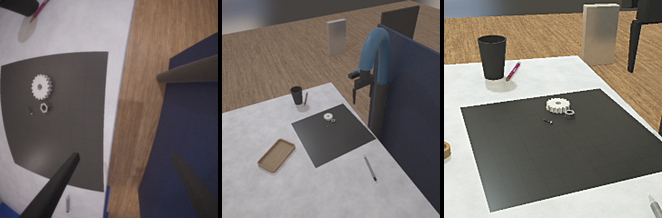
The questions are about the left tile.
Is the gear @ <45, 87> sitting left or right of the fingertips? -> The answer is left.
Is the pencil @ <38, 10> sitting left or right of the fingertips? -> The answer is left.
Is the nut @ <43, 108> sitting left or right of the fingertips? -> The answer is left.
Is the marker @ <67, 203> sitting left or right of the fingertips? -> The answer is left.
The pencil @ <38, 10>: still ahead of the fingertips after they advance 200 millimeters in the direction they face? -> no
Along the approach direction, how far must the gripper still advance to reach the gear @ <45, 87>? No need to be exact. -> 4 inches.
